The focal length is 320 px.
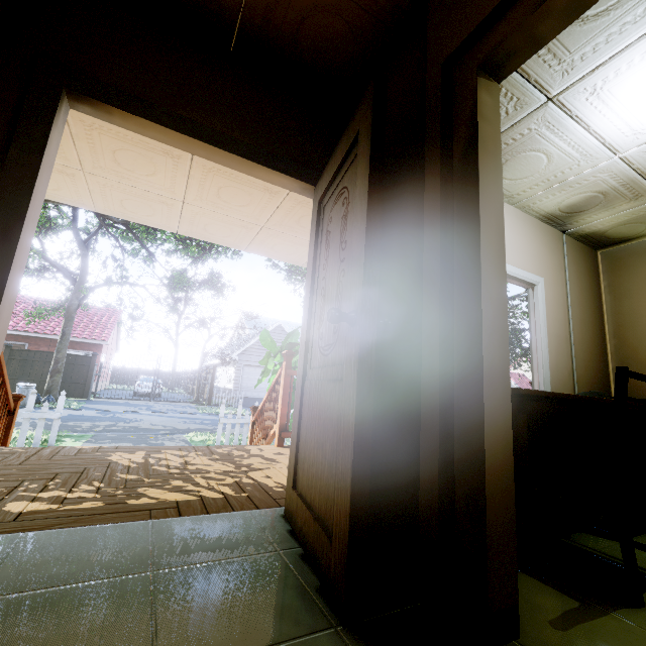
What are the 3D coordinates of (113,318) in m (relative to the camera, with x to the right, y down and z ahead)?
(-17.20, -0.37, 26.53)

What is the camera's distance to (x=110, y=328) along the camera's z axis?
2488 centimetres

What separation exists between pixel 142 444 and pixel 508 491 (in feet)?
28.2

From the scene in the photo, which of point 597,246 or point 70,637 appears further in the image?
point 597,246

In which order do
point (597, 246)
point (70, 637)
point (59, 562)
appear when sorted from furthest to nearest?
point (597, 246), point (59, 562), point (70, 637)

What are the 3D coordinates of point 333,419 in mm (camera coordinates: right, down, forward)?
(45, 409, 1371)

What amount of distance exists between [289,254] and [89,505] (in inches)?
161

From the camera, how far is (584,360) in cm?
373

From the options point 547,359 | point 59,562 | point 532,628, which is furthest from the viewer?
point 547,359

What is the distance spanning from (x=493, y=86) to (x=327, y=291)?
1.18 metres

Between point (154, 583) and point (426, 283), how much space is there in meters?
1.53

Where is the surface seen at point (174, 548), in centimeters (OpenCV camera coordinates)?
(-64, 97, 139)

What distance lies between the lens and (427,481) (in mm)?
1215

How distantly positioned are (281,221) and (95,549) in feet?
12.0

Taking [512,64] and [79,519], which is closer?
[512,64]

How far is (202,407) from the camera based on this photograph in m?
19.3

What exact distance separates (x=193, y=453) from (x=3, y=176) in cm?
262

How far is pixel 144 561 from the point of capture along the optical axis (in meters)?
1.27

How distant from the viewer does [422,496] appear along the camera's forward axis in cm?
122

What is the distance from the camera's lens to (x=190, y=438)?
9.10 metres

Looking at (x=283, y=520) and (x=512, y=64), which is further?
(x=283, y=520)

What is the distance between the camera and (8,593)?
1038mm

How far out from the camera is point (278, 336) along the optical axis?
26203mm
